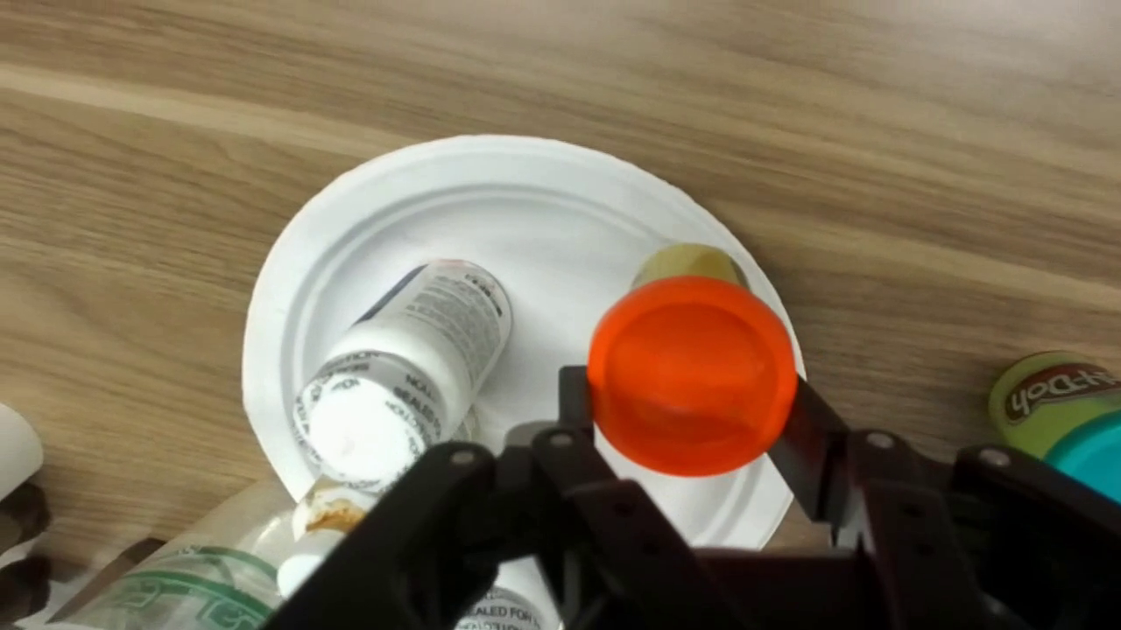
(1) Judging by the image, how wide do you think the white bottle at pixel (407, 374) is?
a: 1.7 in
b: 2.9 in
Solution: a: 1.7 in
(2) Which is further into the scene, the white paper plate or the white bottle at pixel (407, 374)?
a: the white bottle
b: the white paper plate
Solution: b: the white paper plate
